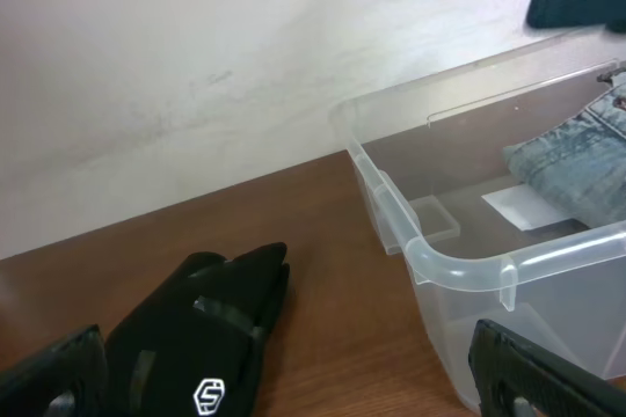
Cam-frame fingertip up/down to face the white logo = Down
the jeans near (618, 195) separation from fingertips = 29.0 cm
left/right shift for the white logo = Left: 5.2 cm
TCP to the white logo along tool axis = 9.9 cm
